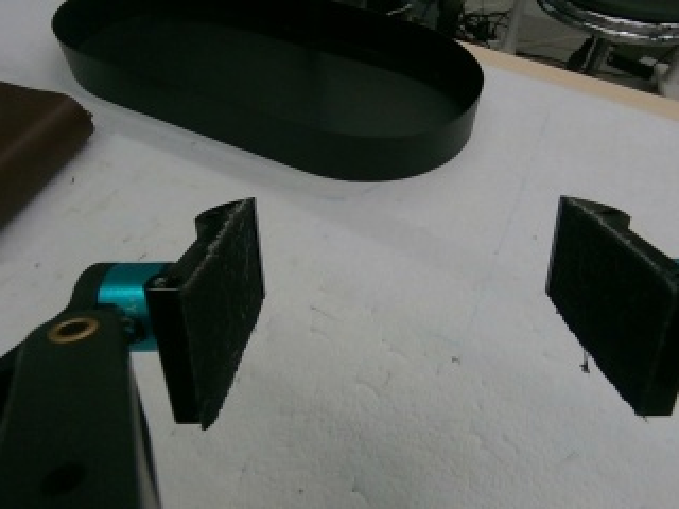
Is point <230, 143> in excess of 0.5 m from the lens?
nope
